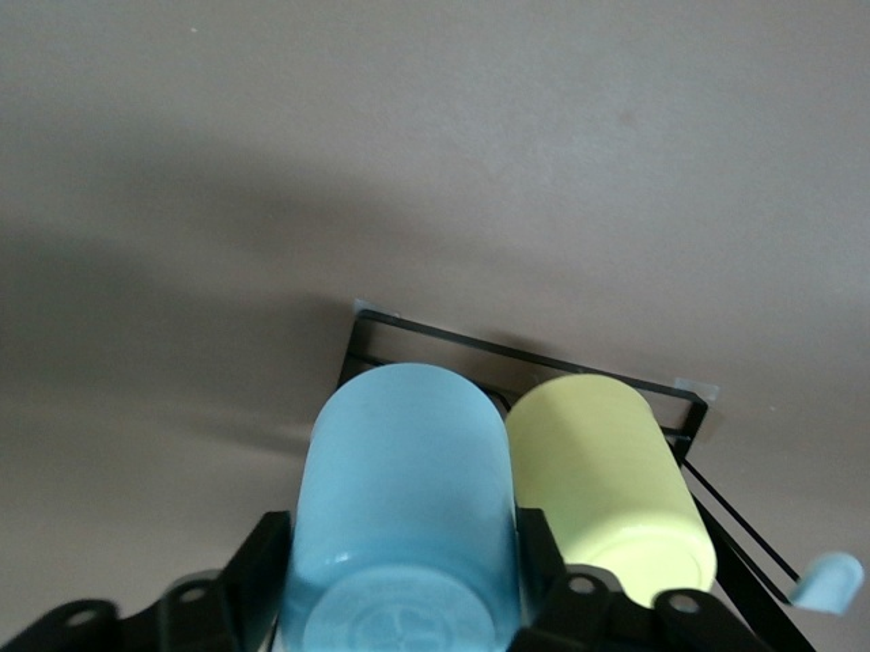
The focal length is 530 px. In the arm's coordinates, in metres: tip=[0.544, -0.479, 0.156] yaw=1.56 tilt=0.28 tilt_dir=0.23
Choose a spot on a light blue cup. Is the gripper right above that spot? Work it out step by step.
Light blue cup: at (403, 557)
Spot straight below the gripper: (402, 341)
Gap right in the picture ≈ 0.001 m
Gap up in the picture ≈ 0.027 m (as if seen from straight overhead; perspective puts the point's pixel below the landing spot)
Picture right, in the arm's axes = (cos(yaw), sin(yaw)) = (cos(1.56), sin(1.56)) = (0.011, 1.000)
Picture up, in the arm's axes = (-sin(yaw), cos(yaw)) = (-1.000, 0.011)
Move = gap right * picture right + gap up * picture up = 0.001 * (0.011, 1.000) + 0.027 * (-1.000, 0.011) = (-0.027, 0.001) m
New position = tip + move = (0.544, -0.479) + (-0.027, 0.001) = (0.517, -0.478) m
Distance to move = sqrt((-0.027)^2 + 0.001^2) = 0.027 m
Lined up (within 0.02 m)? 0.027 >= 0.02, so no
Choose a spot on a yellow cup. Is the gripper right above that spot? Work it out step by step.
Yellow cup: at (593, 462)
Spot straight below the gripper: (402, 341)
Gap right in the picture ≈ 0.078 m
Gap up in the picture ≈ -0.012 m
Picture right, in the arm's axes = (cos(yaw), sin(yaw)) = (cos(1.56), sin(1.56)) = (0.011, 1.000)
Picture up, in the arm's axes = (-sin(yaw), cos(yaw)) = (-1.000, 0.011)
Move = gap right * picture right + gap up * picture up = 0.078 * (0.011, 1.000) + (-0.012) * (-1.000, 0.011) = (0.013, 0.078) m
New position = tip + move = (0.544, -0.479) + (0.013, 0.078) = (0.557, -0.401) m
Distance to move = sqrt(0.013^2 + 0.078^2) = 0.079 m
Lined up (within 0.02 m)? 0.079 >= 0.02, so no
